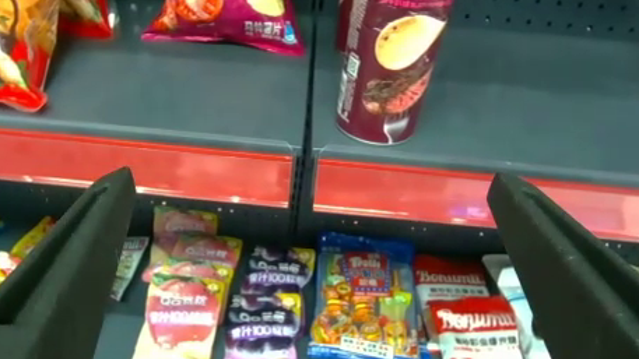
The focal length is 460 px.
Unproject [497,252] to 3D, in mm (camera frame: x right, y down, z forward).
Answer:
(310, 130, 818)

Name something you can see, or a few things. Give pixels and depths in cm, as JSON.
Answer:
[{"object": "maroon can", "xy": [395, 44], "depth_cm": 31.0}]

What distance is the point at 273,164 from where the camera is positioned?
0.332m

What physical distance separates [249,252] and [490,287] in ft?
1.303

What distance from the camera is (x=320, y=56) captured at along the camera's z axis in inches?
18.54

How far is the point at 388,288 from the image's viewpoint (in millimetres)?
706

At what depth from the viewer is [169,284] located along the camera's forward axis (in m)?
0.656

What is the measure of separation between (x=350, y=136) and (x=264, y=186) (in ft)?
0.256

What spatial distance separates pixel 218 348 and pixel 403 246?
0.348 metres

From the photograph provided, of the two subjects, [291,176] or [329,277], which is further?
[329,277]

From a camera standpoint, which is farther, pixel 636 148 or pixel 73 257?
pixel 636 148

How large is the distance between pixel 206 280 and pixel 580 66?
55.1 centimetres

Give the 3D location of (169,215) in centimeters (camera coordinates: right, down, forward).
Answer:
(-26.0, 6.4, 76.9)

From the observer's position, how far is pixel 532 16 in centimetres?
57.5

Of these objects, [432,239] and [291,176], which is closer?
[291,176]

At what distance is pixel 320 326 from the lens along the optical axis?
640 mm

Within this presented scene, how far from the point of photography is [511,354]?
2.132ft

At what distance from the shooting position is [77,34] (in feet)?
1.513
